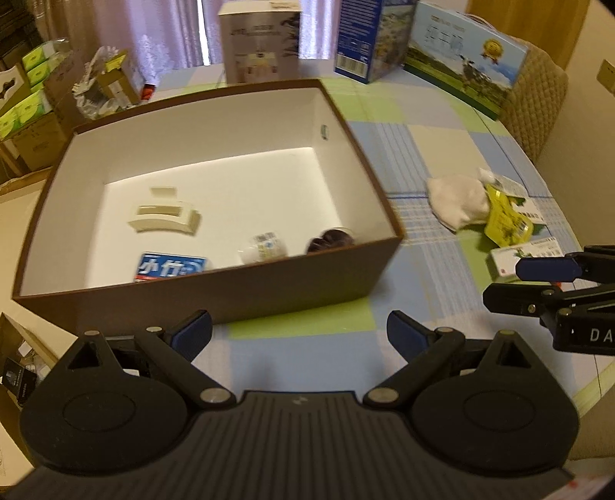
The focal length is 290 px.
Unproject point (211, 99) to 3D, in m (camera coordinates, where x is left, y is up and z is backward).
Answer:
(0.105, 0.169, -0.296)

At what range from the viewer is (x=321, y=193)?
1.164 feet

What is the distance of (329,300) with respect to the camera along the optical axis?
0.864 ft

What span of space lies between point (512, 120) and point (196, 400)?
1.009m

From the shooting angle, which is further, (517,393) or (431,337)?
(431,337)

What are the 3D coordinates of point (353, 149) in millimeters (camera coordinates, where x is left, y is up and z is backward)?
(-49, 87, -255)

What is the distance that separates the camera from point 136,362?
8.0 cm

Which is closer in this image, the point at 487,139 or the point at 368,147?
the point at 368,147

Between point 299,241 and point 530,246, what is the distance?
0.299 meters

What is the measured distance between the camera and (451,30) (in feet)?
1.397

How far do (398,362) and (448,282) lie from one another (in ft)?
0.374

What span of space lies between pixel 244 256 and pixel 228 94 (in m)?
0.190

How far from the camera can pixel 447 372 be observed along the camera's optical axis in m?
0.075

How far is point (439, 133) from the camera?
447mm

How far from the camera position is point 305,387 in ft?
0.766

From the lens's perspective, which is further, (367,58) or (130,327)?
(367,58)

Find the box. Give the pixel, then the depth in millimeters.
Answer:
(215, 296), 201 millimeters

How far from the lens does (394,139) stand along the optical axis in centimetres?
42.5
